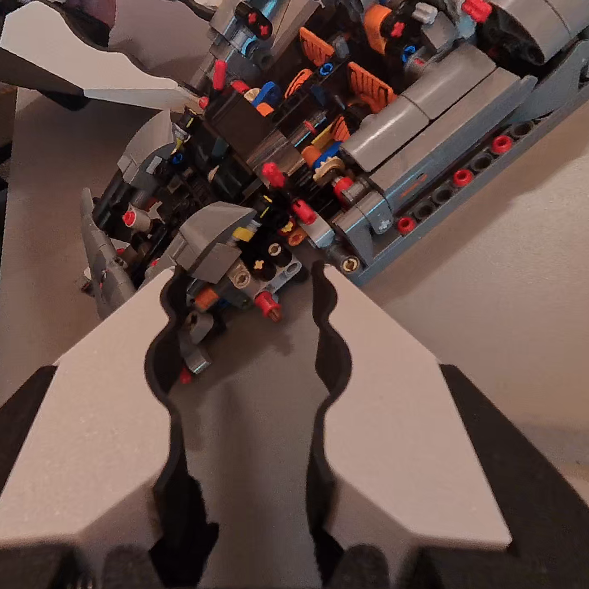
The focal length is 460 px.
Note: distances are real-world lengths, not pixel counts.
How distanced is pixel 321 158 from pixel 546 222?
0.076 meters

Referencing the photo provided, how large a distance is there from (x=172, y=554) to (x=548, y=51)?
0.204 metres

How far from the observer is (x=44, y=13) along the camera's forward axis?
195 mm

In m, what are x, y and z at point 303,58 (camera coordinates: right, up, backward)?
(0.002, 0.095, -0.190)

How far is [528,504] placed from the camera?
6.9 centimetres

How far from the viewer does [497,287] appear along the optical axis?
0.157 m

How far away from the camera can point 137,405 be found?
0.260 ft

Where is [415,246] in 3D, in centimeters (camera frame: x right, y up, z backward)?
(4.3, 1.7, -17.3)

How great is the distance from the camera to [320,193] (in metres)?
0.159

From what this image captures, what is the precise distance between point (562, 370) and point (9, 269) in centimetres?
30.0

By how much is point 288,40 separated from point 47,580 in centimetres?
20.2

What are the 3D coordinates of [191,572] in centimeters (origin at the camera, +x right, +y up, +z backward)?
(-3.9, -10.4, -16.1)

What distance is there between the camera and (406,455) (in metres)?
0.075

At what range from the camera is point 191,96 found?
21.1 cm

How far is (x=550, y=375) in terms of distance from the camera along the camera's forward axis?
142 mm

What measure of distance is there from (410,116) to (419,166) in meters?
0.015

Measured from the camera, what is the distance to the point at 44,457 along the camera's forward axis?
0.068 metres
